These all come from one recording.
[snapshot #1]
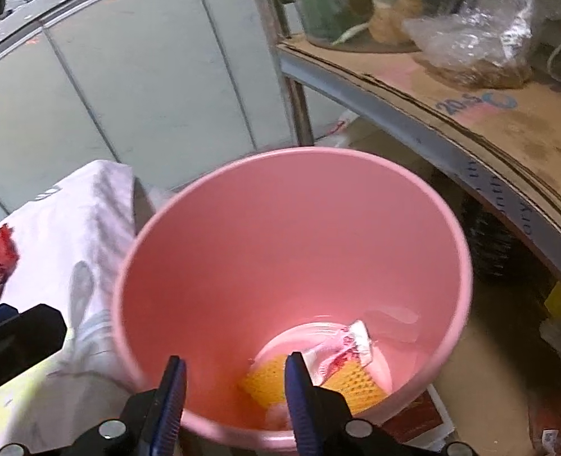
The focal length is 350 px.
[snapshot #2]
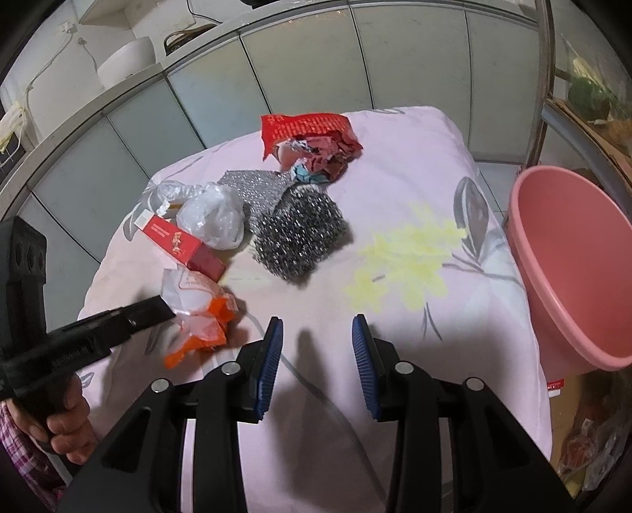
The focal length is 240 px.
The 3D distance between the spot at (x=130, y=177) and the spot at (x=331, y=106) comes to 77.8 centimetres.
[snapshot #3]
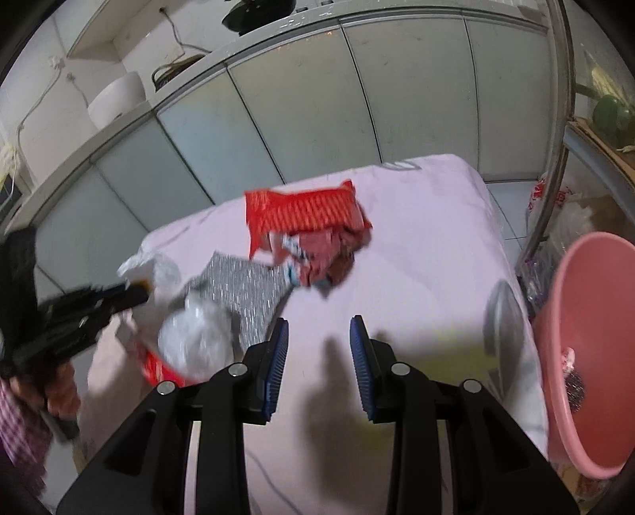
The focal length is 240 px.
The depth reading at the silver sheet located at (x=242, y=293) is 21.8 centimetres.
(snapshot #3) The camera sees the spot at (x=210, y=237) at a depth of 29.6 centimetres.
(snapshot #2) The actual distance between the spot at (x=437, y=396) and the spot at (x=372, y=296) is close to 9.6 centimetres.
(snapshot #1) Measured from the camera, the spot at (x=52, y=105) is 74.1 centimetres away.
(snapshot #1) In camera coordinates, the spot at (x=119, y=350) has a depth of 17.1 centimetres.
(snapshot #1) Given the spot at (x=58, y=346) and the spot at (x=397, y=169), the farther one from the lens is the spot at (x=397, y=169).
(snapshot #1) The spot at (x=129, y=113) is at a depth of 85.9 centimetres.
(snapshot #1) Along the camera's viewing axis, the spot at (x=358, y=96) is 33.5 centimetres out.
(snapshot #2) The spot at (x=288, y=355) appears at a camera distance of 14.6 centimetres.
